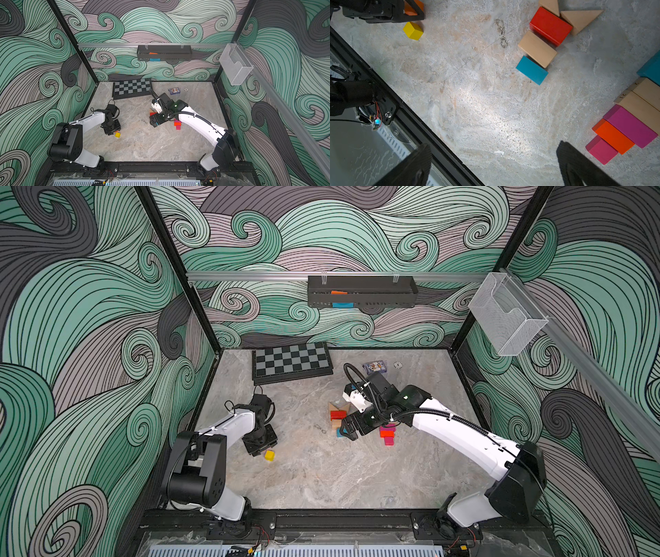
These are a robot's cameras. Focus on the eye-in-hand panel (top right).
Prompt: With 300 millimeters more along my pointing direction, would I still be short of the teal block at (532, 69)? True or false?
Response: false

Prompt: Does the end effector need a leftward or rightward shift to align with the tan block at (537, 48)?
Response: right

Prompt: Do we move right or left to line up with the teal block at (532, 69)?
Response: right

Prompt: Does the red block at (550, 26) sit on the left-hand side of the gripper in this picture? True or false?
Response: false

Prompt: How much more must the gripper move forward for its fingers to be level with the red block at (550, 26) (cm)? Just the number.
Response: 16.3

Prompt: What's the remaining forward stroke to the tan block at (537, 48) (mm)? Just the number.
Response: 154

